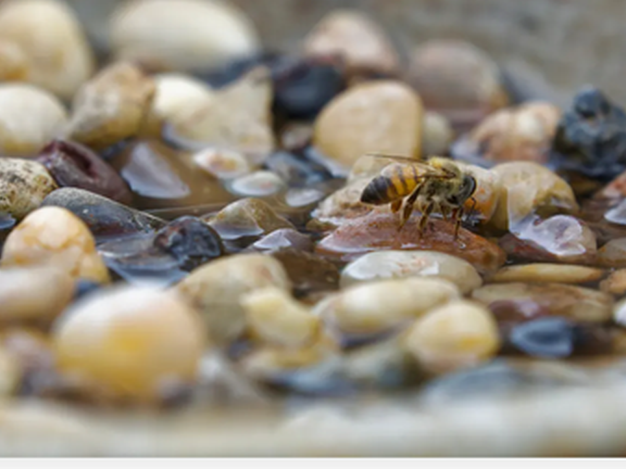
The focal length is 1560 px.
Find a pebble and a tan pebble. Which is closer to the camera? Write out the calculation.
Pebble: pixel (410, 238), depth: about 18.8 cm
Tan pebble: pixel (130, 340), depth: about 14.4 cm
Comparison: 14.4 < 18.8
Closer to the camera: tan pebble
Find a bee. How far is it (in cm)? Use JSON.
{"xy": [423, 190], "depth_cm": 18.9}
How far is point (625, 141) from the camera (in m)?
0.216
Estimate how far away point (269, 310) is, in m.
0.159
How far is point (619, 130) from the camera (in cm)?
21.6
